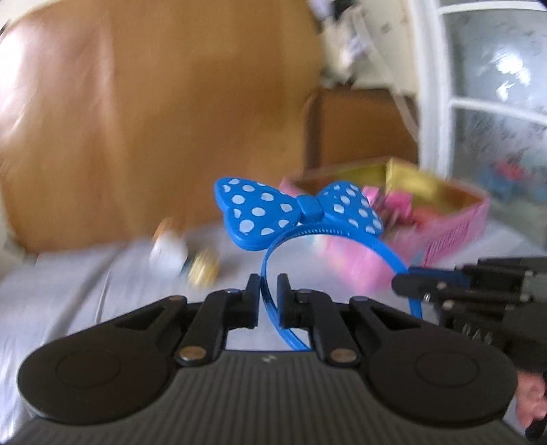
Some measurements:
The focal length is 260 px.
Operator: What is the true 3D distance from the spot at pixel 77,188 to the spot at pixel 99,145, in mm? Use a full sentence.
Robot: The segment joining the spot at pixel 77,188 and the spot at pixel 99,145 has a length of 95 millimeters.
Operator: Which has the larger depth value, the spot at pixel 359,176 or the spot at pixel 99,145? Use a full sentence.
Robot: Of the spot at pixel 359,176 and the spot at pixel 99,145, the camera is farther from the spot at pixel 359,176.
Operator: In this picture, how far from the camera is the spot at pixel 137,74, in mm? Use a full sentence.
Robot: Relative to the camera, the spot at pixel 137,74 sits at a depth of 343 millimeters.
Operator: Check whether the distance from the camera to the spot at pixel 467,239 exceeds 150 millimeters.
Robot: Yes.
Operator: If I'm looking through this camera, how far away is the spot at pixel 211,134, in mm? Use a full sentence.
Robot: The estimated depth of the spot at pixel 211,134 from the camera is 437 millimeters.
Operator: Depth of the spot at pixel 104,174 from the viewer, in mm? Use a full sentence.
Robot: The spot at pixel 104,174 has a depth from the camera of 394 millimeters.
